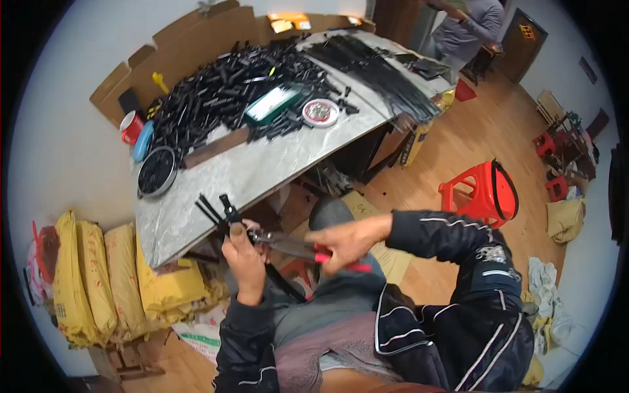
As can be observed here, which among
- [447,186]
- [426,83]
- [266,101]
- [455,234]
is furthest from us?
[447,186]

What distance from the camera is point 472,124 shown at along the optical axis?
69.39 inches

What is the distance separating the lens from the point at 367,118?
19.70 inches

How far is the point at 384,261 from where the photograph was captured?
43.72 inches

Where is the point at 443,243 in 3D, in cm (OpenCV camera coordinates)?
(18.4, 7.1, 24.9)

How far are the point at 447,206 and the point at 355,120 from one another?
41.74 inches

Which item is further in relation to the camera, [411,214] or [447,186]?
[447,186]

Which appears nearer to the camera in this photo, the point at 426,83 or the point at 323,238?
the point at 323,238

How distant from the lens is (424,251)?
0.259 meters

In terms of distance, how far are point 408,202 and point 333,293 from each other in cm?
100.2

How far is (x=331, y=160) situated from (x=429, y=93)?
2.377 ft

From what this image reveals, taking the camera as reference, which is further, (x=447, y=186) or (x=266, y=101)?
(x=447, y=186)

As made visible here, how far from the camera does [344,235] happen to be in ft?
0.949

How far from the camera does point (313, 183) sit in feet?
4.364

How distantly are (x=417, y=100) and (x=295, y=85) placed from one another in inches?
14.82

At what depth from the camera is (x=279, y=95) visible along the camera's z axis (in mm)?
487

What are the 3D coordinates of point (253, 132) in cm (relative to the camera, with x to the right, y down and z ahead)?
(-15.5, -15.2, 45.4)

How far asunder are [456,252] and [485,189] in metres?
0.918

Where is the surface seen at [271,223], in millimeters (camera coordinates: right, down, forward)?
(-268, 169, 1146)

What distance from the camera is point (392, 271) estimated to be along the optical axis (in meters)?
1.086

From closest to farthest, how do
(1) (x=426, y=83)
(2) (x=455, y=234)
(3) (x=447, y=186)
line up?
(2) (x=455, y=234) < (1) (x=426, y=83) < (3) (x=447, y=186)

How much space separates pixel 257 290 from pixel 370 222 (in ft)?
0.663

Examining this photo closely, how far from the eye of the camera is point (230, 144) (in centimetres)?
44.6
